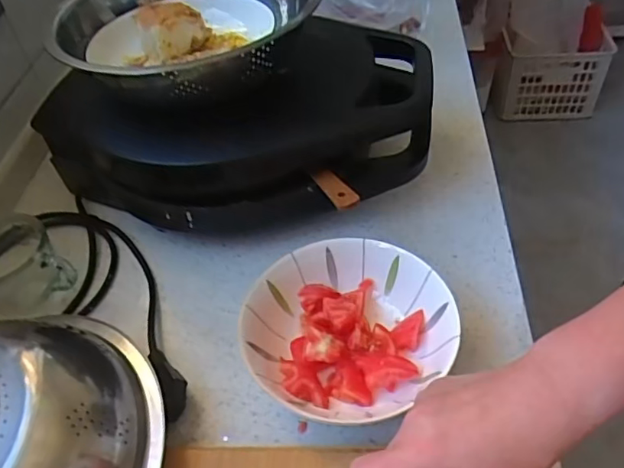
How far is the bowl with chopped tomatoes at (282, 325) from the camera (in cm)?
48.0
